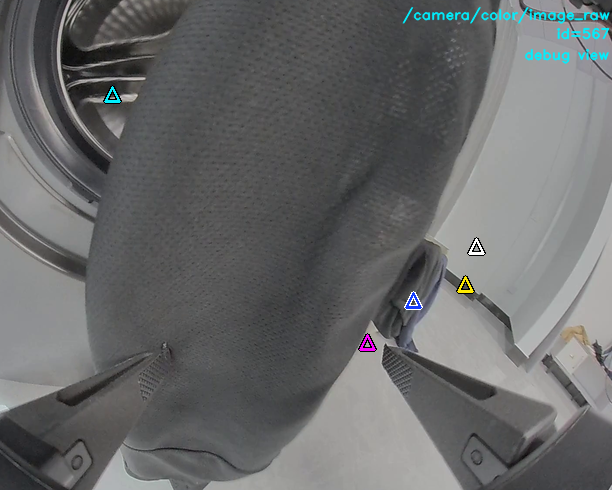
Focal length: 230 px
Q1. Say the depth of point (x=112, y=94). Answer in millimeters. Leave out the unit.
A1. 244

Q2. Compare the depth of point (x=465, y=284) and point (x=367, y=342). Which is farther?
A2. point (x=465, y=284)

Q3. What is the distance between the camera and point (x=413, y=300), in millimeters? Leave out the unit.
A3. 526

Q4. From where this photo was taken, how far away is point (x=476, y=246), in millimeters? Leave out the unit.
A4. 1879

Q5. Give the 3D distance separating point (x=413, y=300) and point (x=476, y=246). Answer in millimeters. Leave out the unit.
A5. 1903

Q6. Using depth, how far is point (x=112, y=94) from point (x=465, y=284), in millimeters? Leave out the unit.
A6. 2575

